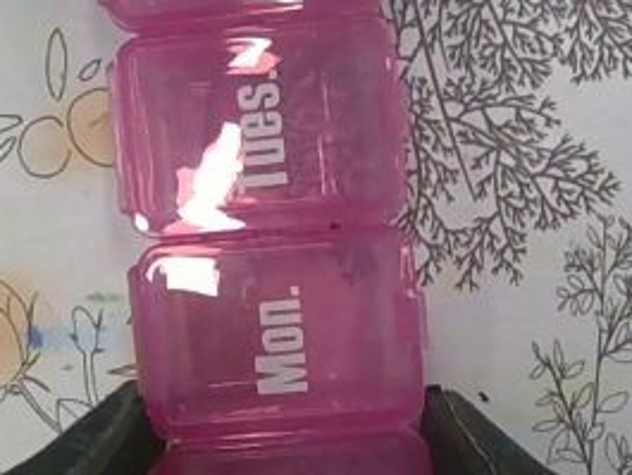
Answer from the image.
<question>How far is pixel <473, 426> from where the picture was taken? Tell me briefly.</question>
<answer>By my estimate, pixel <473, 426> is 12.1 cm from the camera.</answer>
<question>What is the Euclidean distance between pixel <34, 354> and pixel <342, 139>? Use a full sentence.</question>
<answer>Measured point to point, pixel <34, 354> and pixel <342, 139> are 6.5 cm apart.</answer>
<question>I'd like the distance from the camera to pixel <34, 354>. Tell me briefly.</question>
<answer>In camera coordinates, pixel <34, 354> has a depth of 15.3 cm.</answer>
<question>is the camera less than 20 cm away from pixel <339, 17>
Return a boolean.</question>
<answer>true</answer>
<question>Depth to pixel <158, 130>, please. Tell me briefly.</question>
<answer>The range from the camera to pixel <158, 130> is 12.9 cm.</answer>
<question>How far do you reckon pixel <304, 311> is from pixel <473, 426>? Tell me briefly.</question>
<answer>The distance of pixel <304, 311> from pixel <473, 426> is about 2.7 cm.</answer>
<question>What's the depth of pixel <342, 139> in this frame? Tell me briefly.</question>
<answer>Looking through the camera, pixel <342, 139> is about 12.7 cm away.</answer>
<question>If you stretched a string from pixel <339, 17> straight to pixel <165, 471>, how long would it be? Tell me briefly.</question>
<answer>From pixel <339, 17> to pixel <165, 471> it is 6.7 cm.</answer>
